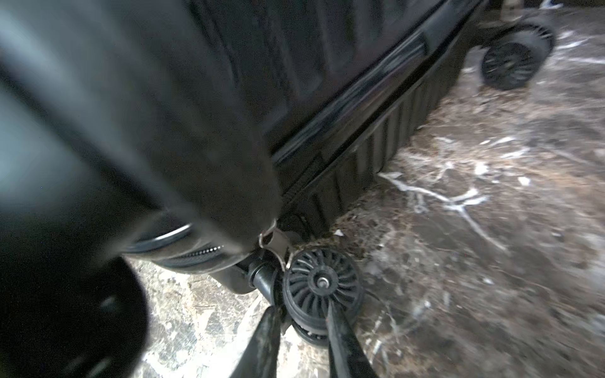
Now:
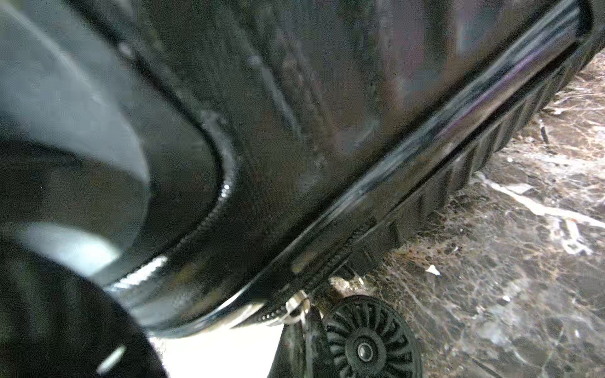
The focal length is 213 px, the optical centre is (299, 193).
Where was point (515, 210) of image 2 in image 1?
[391, 189]
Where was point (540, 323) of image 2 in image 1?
[399, 257]
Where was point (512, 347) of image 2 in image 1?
[382, 275]
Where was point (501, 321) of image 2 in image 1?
[377, 260]
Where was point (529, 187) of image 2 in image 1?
[400, 174]
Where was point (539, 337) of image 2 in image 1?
[397, 265]
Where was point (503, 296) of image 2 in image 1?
[379, 244]
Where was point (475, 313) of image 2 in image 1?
[363, 257]
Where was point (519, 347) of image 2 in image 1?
[386, 274]
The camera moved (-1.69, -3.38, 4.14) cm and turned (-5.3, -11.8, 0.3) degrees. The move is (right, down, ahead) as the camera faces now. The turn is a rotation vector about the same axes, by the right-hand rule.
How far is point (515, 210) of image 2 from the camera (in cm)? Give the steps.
Same point in image 1: (391, 189)
Lens distortion: small
With the camera's turn undone = (391, 189) rotated by (5.3, 11.8, -0.3) degrees = (450, 167)
Parallax in x = 450 − 515 = -65 px
Pixels from centre = 450 − 299 = 151 px
Depth = (focal length × move right − pixels from centre × move ahead) / parallax = (213 × (-1.69) − 151 × 4.14) / (-65) = (-359.97 − 625.14) / (-65) = -985.11 / (-65) = 15.2 cm
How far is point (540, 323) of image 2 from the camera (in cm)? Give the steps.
Same point in image 1: (399, 257)
Lens distortion: small, but non-square pixels can throw off triangulation
Estimated depth ≈ 11.7 cm
